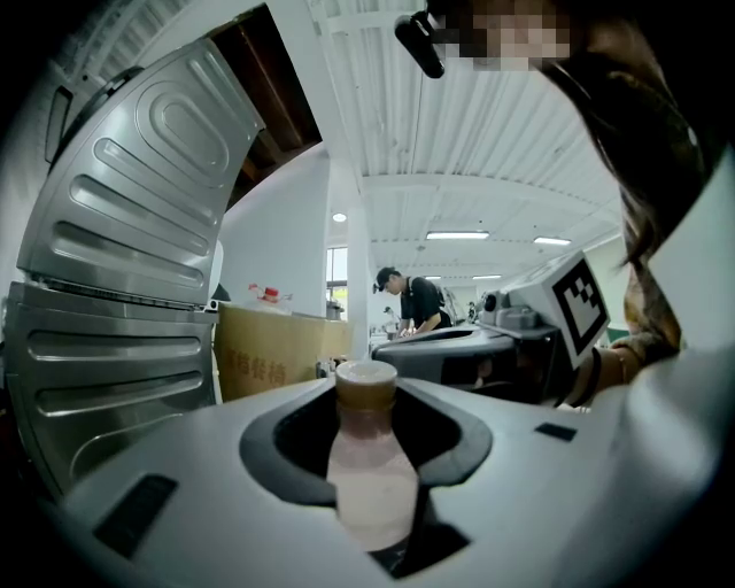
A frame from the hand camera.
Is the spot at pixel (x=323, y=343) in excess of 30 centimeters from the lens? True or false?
true
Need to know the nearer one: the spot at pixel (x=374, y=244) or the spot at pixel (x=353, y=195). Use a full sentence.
Looking at the spot at pixel (x=374, y=244) and the spot at pixel (x=353, y=195), what sits nearer the lens is the spot at pixel (x=353, y=195).
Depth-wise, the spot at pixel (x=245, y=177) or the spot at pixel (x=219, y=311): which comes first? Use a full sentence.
Between the spot at pixel (x=245, y=177) and the spot at pixel (x=219, y=311), the lens is nearest to the spot at pixel (x=219, y=311).
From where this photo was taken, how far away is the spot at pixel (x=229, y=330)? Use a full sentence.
Seen from the camera, the spot at pixel (x=229, y=330) lies at a depth of 61.7 centimeters.
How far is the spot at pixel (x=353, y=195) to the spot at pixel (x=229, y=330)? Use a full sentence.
The distance separating the spot at pixel (x=353, y=195) and the spot at pixel (x=229, y=330) is roughly 198.2 centimeters.
